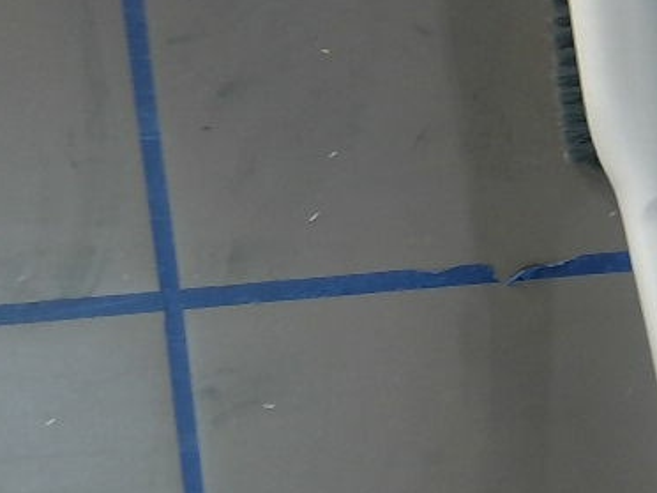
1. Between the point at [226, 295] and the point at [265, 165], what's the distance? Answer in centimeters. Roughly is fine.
About 6 centimeters, straight-line.
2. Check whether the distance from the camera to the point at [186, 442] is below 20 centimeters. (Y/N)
N
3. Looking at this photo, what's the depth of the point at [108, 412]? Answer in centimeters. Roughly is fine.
Somewhere near 40 centimeters.
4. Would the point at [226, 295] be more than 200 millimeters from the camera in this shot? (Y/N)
Y
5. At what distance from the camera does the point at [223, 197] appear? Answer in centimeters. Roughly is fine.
That's 38 centimeters.
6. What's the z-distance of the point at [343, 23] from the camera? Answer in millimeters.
367 millimeters from the camera.
